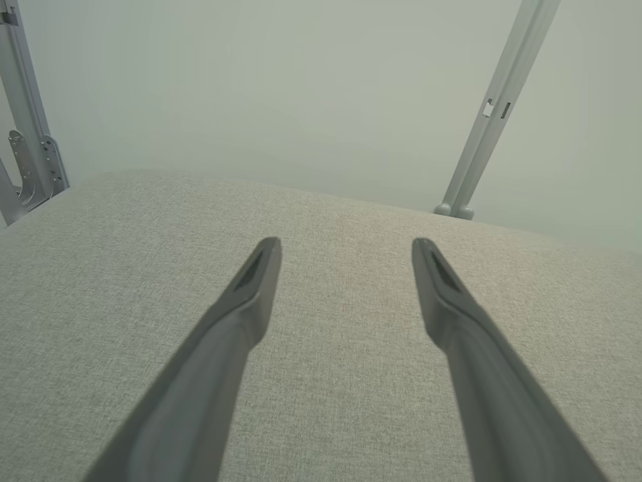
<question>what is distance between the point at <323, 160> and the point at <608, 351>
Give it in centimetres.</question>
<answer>53.3 cm</answer>
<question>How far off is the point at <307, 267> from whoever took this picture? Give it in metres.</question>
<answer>0.328 m</answer>
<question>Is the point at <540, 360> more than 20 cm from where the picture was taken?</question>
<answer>yes</answer>
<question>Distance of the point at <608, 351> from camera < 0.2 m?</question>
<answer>no</answer>
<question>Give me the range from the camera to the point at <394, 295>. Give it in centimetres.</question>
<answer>31.4 cm</answer>
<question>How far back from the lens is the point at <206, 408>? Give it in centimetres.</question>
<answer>6.5 cm</answer>
